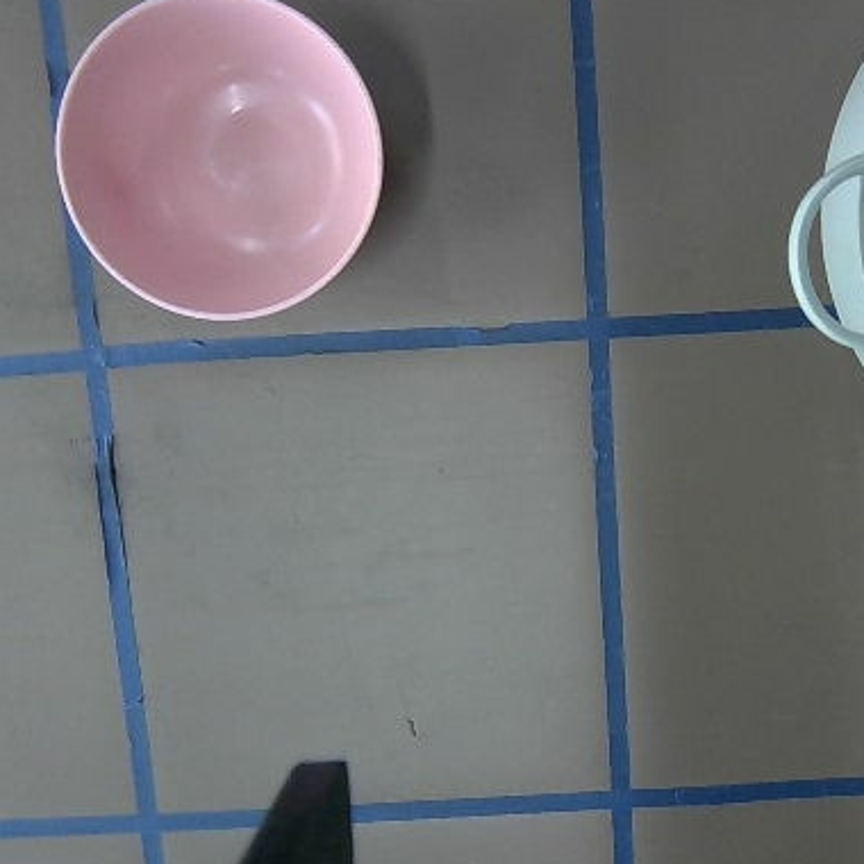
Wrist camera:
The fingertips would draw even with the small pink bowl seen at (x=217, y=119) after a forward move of 0.328 metres.
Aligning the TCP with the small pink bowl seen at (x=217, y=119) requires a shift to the left.
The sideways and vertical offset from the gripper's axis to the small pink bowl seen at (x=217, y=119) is 0.177 metres to the left and 0.152 metres up.
